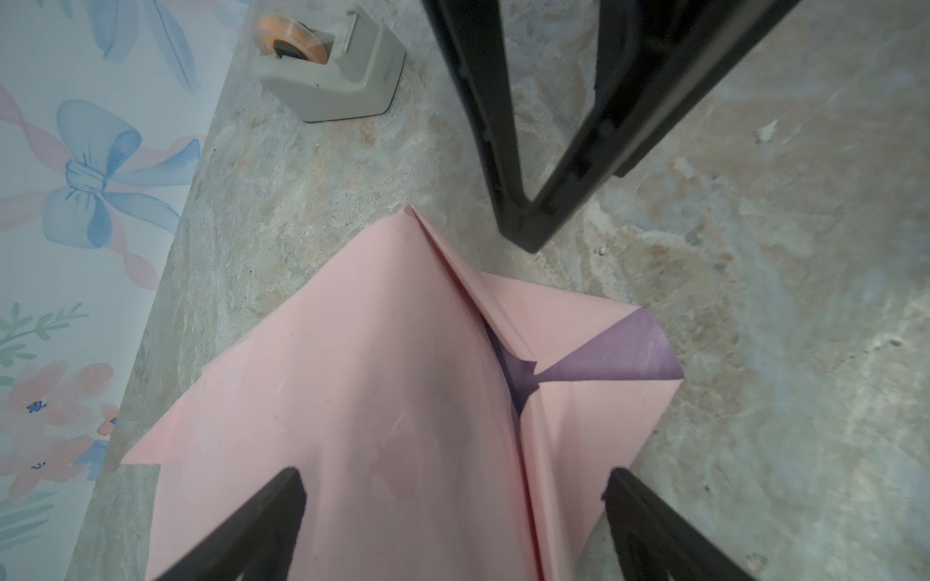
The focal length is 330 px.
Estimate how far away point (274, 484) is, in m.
0.084
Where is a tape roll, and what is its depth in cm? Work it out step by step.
Position in the image: (282, 37)
Edge pixels: (255, 31), (321, 42)
Size in the image = sqrt((321 - 255)^2 + (42 - 31)^2) = 67 px
Real size: about 5.0 cm
Distance = focal length * real size / size in the image = 330 * 5.0 / 67 = 24.6 cm
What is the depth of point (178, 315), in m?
0.353
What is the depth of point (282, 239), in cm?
28.2
